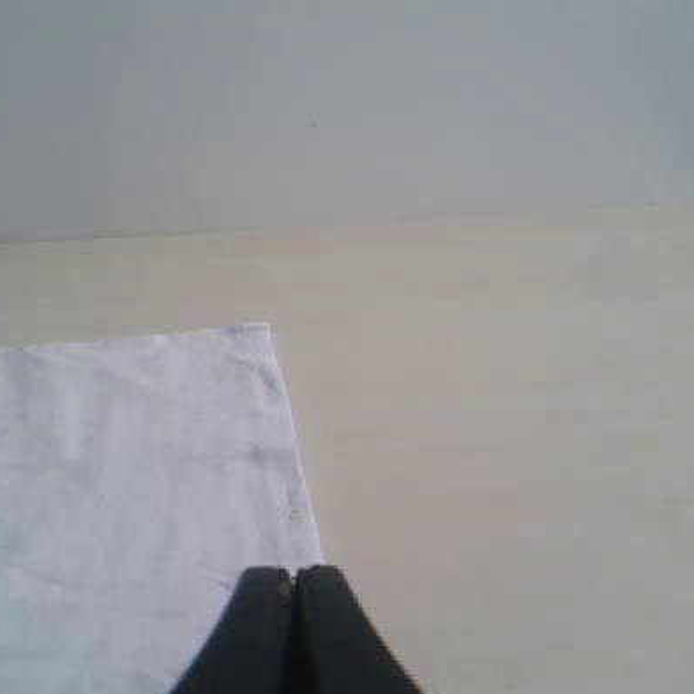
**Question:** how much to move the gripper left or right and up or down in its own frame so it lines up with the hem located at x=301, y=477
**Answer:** right: 1.0 cm, down: 11.5 cm

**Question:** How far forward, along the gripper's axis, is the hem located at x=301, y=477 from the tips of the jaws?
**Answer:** approximately 27.9 cm

